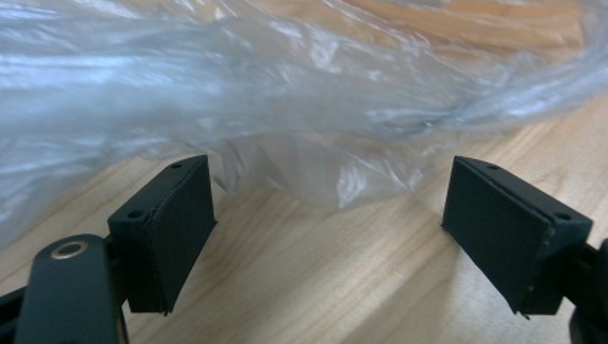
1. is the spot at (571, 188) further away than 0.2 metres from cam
No.
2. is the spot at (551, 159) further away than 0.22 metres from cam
No.
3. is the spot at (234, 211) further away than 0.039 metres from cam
Yes.
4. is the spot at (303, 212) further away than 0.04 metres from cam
Yes.
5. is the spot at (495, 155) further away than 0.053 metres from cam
Yes.
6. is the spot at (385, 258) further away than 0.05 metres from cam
Yes.
